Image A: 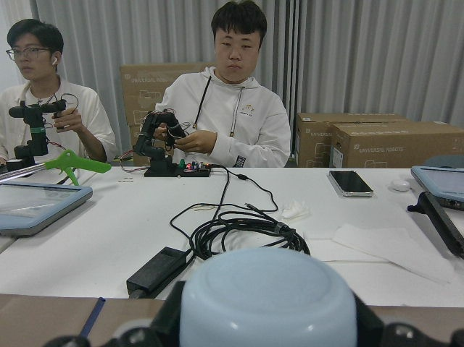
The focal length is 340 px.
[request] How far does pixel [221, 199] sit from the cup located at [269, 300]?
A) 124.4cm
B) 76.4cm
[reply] B
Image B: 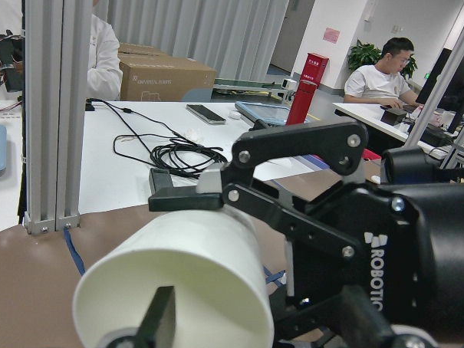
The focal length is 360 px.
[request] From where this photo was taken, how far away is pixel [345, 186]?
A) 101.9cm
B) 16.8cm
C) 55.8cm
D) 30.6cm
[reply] B
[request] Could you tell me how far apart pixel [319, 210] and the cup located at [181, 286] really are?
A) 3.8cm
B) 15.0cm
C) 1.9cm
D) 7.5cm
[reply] D
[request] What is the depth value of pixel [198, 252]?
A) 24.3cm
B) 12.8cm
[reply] B
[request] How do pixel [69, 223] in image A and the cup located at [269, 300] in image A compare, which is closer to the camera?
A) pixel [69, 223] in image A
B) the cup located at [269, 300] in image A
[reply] B
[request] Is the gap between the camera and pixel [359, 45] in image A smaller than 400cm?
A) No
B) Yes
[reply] B
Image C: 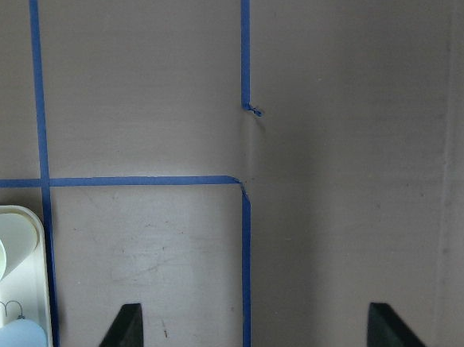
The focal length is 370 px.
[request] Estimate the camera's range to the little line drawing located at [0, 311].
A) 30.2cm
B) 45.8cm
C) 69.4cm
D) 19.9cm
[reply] B
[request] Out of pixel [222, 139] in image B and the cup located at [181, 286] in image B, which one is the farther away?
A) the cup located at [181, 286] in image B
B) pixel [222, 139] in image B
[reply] B
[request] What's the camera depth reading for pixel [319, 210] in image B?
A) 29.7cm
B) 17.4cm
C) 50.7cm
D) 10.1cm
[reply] B
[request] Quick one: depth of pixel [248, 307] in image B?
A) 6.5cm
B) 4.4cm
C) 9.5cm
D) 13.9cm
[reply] D
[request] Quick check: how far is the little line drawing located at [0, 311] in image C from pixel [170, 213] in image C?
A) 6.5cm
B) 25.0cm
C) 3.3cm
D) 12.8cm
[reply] B
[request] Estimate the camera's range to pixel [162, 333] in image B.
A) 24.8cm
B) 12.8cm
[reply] B
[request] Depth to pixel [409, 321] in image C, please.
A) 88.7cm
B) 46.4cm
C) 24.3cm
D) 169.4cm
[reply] B
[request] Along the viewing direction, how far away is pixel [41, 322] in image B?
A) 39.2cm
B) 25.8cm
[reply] A
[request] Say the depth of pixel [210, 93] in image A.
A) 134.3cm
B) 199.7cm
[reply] A
